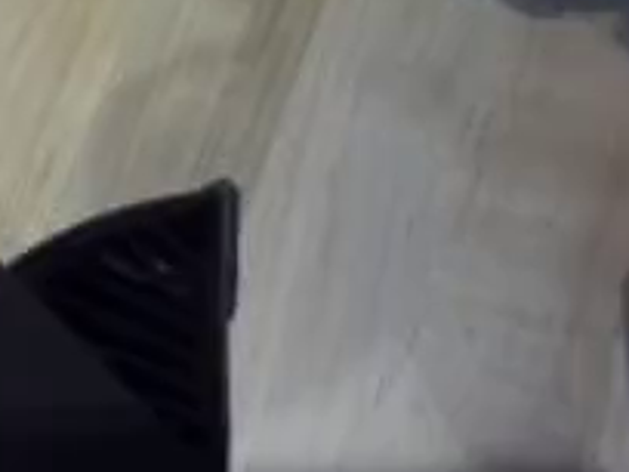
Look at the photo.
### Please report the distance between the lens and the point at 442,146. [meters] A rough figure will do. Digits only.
0.28

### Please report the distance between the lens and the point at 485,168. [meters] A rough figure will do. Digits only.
0.28

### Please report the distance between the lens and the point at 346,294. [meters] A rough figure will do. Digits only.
0.27

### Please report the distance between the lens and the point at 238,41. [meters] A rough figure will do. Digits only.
0.29

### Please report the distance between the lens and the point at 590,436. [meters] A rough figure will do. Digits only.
0.26

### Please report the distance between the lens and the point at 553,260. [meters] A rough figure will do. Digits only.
0.27

